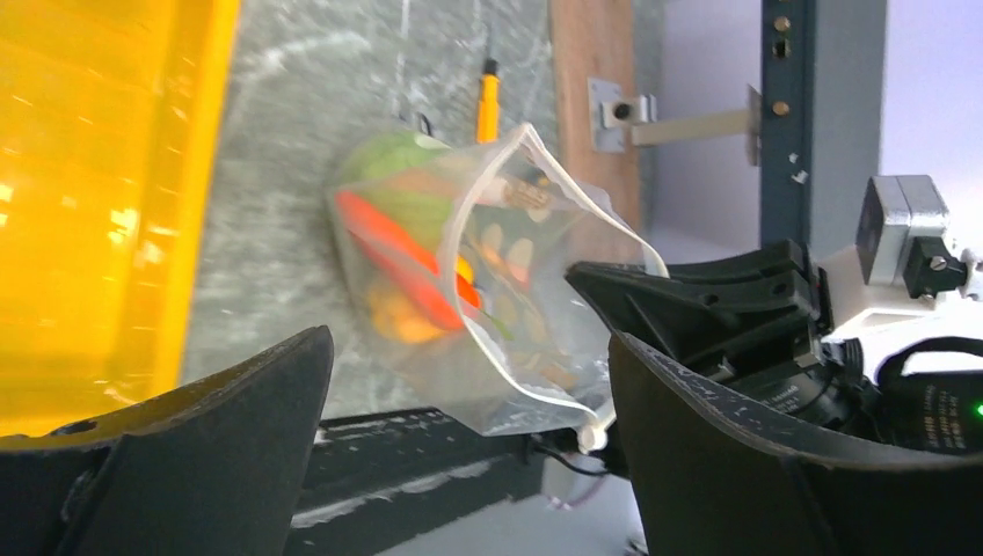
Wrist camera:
Q1. How much further along its pointing direction must the tool tip go to reach the level of the yellow tray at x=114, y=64, in cm? Answer in JSON.
A1. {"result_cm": 18.7}

Q2. Sideways move to line up with the yellow tray, please. Give it in cm. Answer in JSON. Use signs: + is right.
A2. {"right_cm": -20.7}

